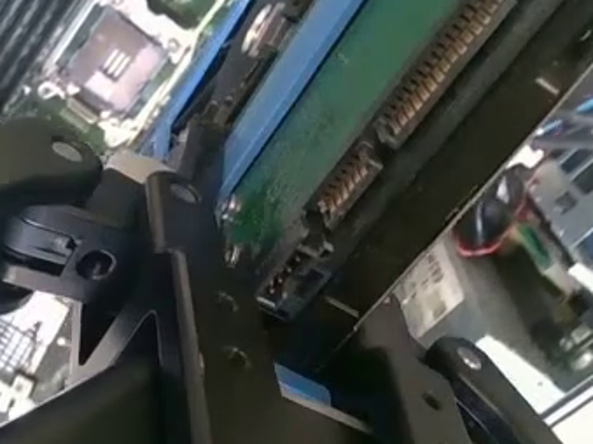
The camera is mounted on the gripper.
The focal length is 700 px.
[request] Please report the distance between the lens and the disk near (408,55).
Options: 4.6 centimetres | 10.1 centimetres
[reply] 10.1 centimetres
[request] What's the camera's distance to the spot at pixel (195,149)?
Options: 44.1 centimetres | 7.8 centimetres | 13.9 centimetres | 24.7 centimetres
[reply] 13.9 centimetres
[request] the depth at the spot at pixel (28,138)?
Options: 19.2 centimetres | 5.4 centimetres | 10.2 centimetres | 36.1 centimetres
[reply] 10.2 centimetres
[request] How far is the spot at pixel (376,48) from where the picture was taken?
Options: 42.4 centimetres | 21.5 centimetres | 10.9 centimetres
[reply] 10.9 centimetres
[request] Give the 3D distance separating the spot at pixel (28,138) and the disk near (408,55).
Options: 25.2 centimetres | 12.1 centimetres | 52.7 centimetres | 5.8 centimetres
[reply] 5.8 centimetres
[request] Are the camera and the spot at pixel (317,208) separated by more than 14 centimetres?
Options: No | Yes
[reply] No
